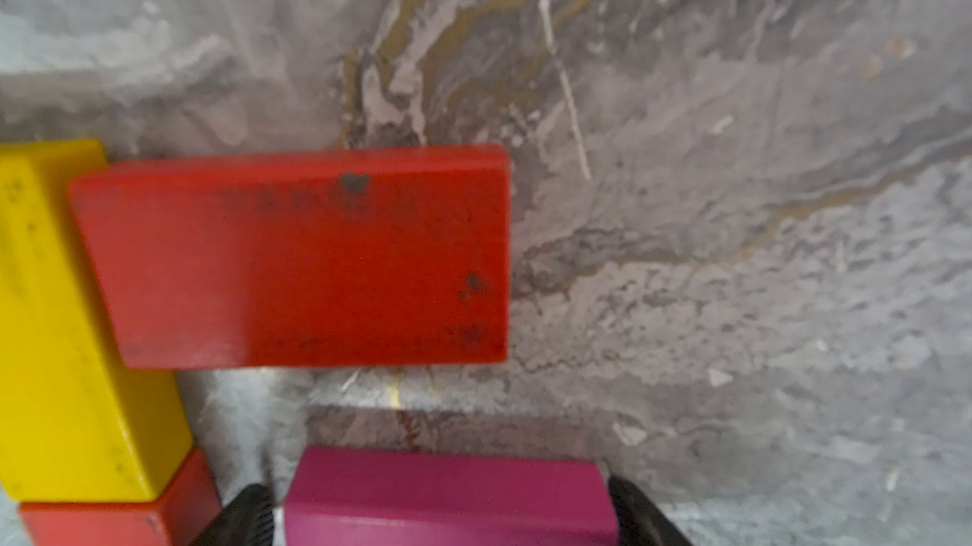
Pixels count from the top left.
1. How do I reposition the tool tip sideways and up or down so it's aimed at the rectangular yellow brick at pixel 80,425? Round it.
0.06 m left and 0.03 m up to line up with the rectangular yellow brick at pixel 80,425.
